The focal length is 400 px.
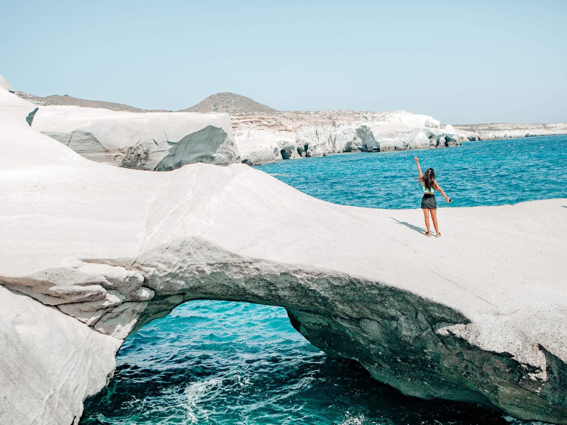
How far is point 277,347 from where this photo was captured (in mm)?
8062

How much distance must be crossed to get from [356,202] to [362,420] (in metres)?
16.4

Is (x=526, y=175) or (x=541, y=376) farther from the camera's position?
(x=526, y=175)

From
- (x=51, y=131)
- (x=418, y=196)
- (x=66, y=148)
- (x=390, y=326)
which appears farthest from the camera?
(x=418, y=196)

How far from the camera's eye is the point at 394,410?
5.77 meters

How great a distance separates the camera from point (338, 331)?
6672mm

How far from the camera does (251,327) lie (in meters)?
9.06

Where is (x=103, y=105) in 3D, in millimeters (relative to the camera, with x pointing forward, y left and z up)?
(60045, 27322, 16206)

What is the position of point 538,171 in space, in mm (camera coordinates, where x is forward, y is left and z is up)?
(29509, -18794, 3047)

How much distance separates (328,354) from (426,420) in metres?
2.30

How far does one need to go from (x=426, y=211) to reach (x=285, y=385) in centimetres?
417

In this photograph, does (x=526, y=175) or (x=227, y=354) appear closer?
(x=227, y=354)

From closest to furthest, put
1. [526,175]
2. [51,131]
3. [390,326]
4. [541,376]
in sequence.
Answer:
[541,376] < [390,326] < [51,131] < [526,175]

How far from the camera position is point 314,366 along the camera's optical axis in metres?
7.22

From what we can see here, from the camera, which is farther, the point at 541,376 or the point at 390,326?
the point at 390,326

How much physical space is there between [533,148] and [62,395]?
213 feet

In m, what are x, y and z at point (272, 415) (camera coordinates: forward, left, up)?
(5.76, 0.16, -2.94)

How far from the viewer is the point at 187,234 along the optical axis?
18.0ft

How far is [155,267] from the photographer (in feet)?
17.7

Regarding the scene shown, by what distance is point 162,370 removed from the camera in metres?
7.23

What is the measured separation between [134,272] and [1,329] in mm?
1561

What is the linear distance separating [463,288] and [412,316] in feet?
2.67

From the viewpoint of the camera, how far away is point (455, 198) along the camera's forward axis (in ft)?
67.0
